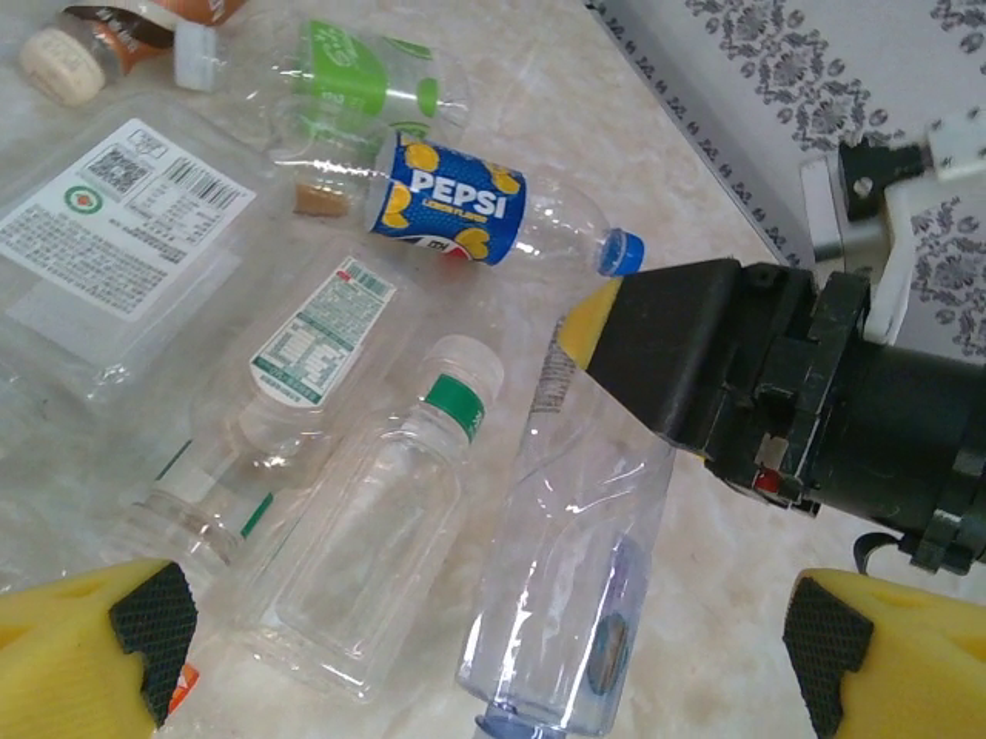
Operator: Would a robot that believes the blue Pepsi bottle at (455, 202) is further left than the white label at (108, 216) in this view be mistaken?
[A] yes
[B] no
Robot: A
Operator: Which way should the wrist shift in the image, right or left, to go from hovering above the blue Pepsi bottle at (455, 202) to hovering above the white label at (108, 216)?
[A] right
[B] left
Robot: B
